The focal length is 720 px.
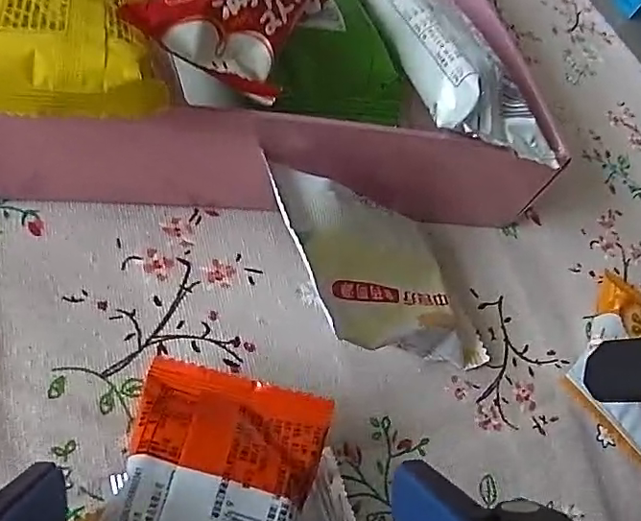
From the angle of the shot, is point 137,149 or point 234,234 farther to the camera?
point 234,234

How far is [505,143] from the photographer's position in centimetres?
23.5

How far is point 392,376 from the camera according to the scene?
0.224m

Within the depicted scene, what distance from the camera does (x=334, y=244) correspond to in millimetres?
206

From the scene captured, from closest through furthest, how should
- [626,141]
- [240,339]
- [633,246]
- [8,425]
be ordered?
[8,425] < [240,339] < [633,246] < [626,141]

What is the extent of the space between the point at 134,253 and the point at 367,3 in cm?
13.9

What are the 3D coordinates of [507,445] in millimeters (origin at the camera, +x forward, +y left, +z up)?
(225, -63, -60)

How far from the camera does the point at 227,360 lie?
0.205 m

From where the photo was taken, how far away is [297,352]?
21.5 cm

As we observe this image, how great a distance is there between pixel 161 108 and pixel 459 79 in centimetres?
10.8

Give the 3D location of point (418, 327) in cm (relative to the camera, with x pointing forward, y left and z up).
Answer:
(20.9, -2.9, -1.9)

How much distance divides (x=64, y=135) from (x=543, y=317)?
183mm

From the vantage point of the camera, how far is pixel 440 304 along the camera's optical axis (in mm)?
229

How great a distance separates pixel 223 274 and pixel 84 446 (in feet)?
0.234

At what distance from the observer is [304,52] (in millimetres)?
233

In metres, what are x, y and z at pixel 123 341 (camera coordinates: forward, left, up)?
(0.195, 0.055, -0.023)

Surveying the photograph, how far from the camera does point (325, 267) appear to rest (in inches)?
7.88

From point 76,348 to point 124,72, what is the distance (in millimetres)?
77

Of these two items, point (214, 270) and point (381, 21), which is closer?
point (214, 270)

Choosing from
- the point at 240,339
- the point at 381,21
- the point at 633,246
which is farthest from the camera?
the point at 633,246

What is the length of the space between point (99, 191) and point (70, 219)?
1.2cm

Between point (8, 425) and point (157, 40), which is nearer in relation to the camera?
point (8, 425)

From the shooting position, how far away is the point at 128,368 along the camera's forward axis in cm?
19.1
